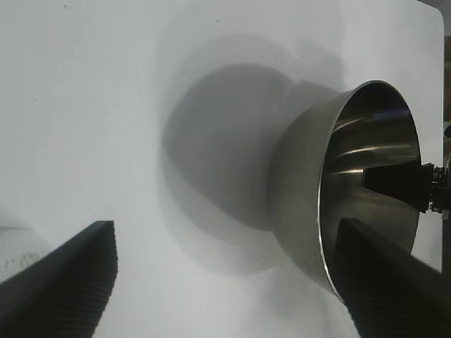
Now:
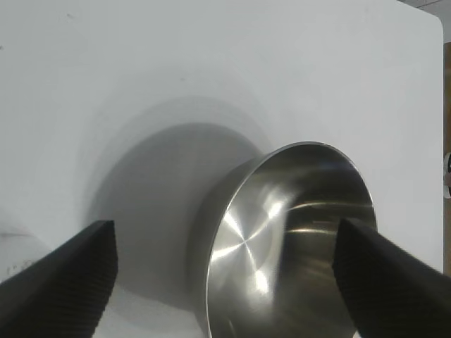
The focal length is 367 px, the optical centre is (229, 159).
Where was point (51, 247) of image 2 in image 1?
[50, 240]
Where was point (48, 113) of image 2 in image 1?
[45, 106]
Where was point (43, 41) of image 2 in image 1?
[39, 32]
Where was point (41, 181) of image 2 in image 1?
[39, 174]
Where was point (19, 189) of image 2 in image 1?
[16, 182]
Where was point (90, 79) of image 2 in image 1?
[87, 71]
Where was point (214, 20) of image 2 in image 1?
[213, 11]
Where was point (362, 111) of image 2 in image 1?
hidden
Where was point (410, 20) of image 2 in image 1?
[411, 12]
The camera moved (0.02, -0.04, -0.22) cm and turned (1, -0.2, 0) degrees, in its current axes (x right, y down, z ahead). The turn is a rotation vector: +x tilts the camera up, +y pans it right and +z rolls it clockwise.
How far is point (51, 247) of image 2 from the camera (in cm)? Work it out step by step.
Same point in image 1: (50, 240)
Lens distortion: small
With the camera's turn undone = (50, 240) rotated by (-1, 0.2, 0) degrees = (51, 247)
Parallax in x = 51 - 51 = 0 px, too small to triangulate
Estimated depth ~ 28.1 cm
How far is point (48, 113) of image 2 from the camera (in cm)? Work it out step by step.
Same point in image 1: (45, 106)
Lens distortion: small
With the camera's turn undone = (45, 106) rotated by (-1, 0.2, 0) degrees = (47, 113)
Parallax in x = 47 - 48 = -1 px, too small to triangulate
Estimated depth ~ 27.9 cm
